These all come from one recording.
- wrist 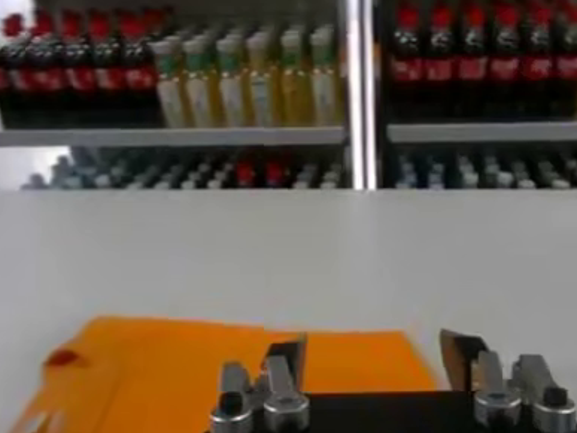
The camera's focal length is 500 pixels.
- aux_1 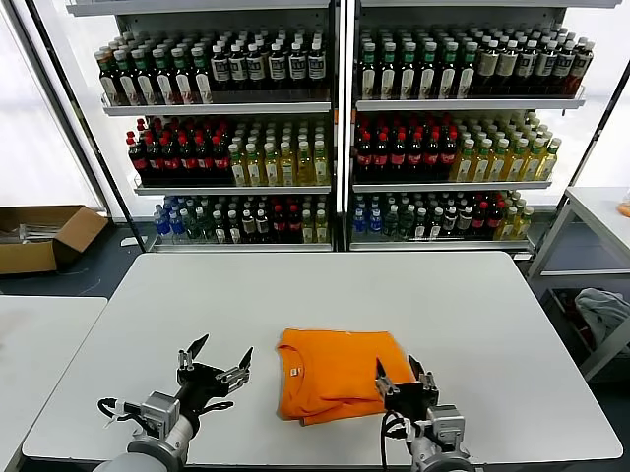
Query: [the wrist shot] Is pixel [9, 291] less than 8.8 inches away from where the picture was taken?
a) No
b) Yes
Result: a
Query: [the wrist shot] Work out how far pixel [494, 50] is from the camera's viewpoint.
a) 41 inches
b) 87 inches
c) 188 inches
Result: a
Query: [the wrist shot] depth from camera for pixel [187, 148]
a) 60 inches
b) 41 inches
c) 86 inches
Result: a
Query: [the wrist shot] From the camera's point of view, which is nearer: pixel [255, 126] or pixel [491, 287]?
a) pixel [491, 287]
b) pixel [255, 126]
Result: a
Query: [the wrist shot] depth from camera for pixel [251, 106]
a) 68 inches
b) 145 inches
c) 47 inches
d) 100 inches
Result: c
